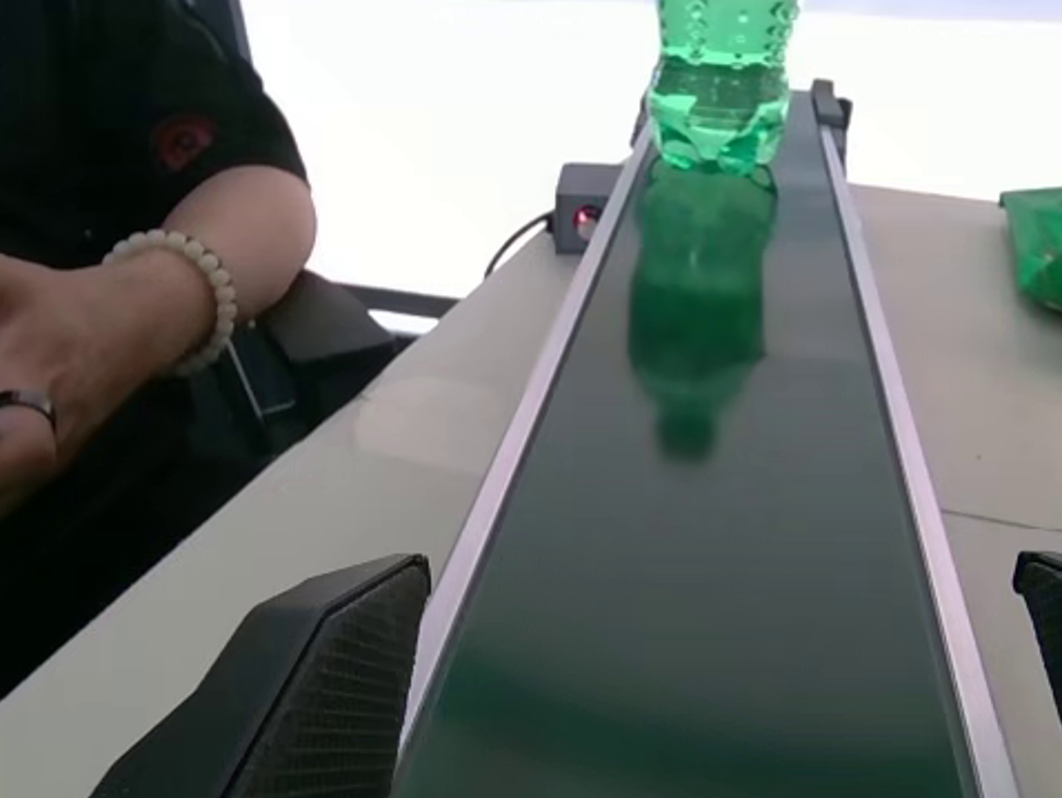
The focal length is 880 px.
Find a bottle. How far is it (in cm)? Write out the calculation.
Location: (745, 94)
Endpoints: (660, 61), (785, 68)
Span in pixels = sqrt((785 - 660)**2 + (68 - 61)**2) = 125 px
True span ~ 4.3 cm
Depth = focal length * true span / span in pixels = 880 * 4.3 / 125 = 30.3 cm
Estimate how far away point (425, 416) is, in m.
0.337
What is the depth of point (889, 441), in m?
0.191
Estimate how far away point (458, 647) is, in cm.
13.3
